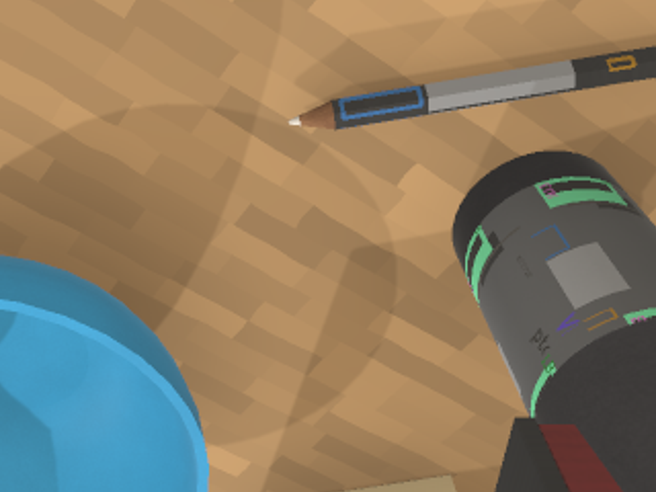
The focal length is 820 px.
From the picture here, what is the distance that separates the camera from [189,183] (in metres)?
0.229

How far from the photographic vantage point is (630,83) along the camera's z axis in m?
0.230

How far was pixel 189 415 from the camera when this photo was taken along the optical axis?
0.685ft

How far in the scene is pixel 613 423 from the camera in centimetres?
17.0

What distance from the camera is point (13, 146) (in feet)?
0.704

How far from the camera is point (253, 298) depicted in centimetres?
25.5

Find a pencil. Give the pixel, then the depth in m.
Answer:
(525,83), 0.216 m

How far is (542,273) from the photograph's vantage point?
0.665 feet
